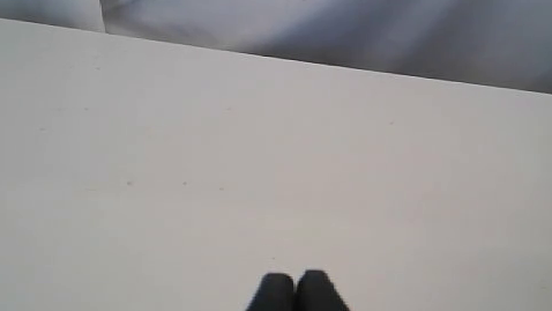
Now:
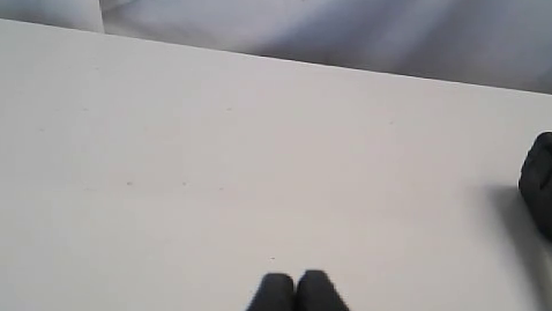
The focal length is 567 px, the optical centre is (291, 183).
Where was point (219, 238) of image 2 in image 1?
[220, 238]
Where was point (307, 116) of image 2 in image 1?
[308, 115]
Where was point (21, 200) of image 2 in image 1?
[20, 200]
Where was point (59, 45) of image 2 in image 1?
[59, 45]
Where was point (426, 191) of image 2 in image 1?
[428, 190]
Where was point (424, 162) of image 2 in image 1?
[426, 161]
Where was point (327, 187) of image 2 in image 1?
[328, 187]
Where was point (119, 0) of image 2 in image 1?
[120, 0]
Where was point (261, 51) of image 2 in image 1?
[261, 51]
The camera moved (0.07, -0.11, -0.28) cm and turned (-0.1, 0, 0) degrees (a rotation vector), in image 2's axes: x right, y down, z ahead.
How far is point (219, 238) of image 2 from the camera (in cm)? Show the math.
In image 1: (220, 238)
Lens distortion: small
Corrected for the turn = (220, 238) rotated by (0.1, 0, 0) degrees = (220, 237)
Disparity in x = 220 - 219 = 1 px, too small to triangulate
Depth: about 40.7 cm
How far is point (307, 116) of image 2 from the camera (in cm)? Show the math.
In image 1: (308, 115)
Lens distortion: small
Corrected for the turn = (308, 115) rotated by (0.1, 0, 0) degrees = (308, 114)
Disparity in y = 114 - 116 = -2 px, too small to triangulate
Depth: about 57.7 cm
